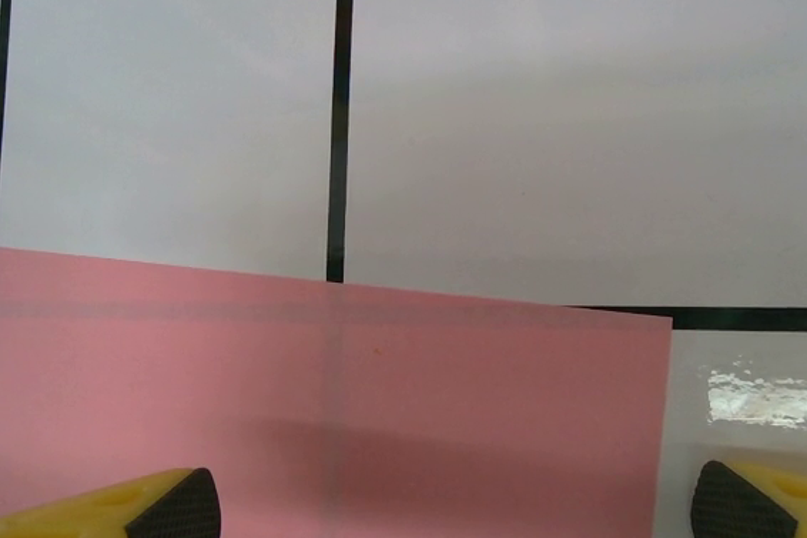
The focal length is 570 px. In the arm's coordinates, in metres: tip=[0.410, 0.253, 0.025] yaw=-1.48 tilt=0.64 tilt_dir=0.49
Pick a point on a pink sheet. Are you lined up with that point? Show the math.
Pink sheet: pixel (424, 458)
Where the gripper would land if it went straight down: (475, 479)
Error right in the picture ≈ -0.011 m
Error up in the picture ≈ 0.003 m
Picture right, in the arm's axes = (cos(yaw), sin(yaw)) = (cos(-1.48), sin(-1.48)) = (0.091, -0.996)
Picture up, in the arm's axes = (-sin(yaw), cos(yaw)) = (0.996, 0.091)
Move = error right * picture right + error up * picture up = -0.011 * (0.091, -0.996) + 0.003 * (0.996, 0.091) = (0.002, 0.011) m
Goal = tip + move = (0.410, 0.253) + (0.002, 0.011) = (0.412, 0.264) m
Length of the move = sqrt(0.002^2 + 0.011^2) = 0.011 m
Lined up (within 0.02 m)? 0.011 < 0.02, so yes
